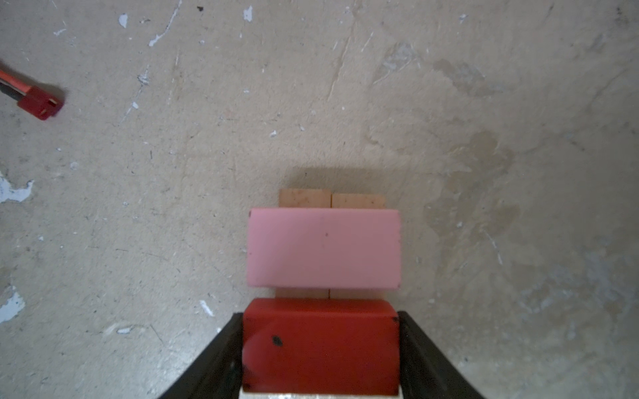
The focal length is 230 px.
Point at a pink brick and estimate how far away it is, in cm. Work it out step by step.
Pixel: (323, 247)
Edge pixels: (247, 247), (400, 249)
Size in pixels = √((400 − 247)² + (249 − 247)²) = 153 px
Physical size ≈ 6.0 cm
Depth = focal length × physical size / size in pixels = 230 × 6.0 / 153 = 9.0 cm
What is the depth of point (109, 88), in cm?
12.5
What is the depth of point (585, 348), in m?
0.112
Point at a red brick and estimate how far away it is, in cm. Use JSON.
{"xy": [319, 344], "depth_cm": 8.3}
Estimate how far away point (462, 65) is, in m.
0.123
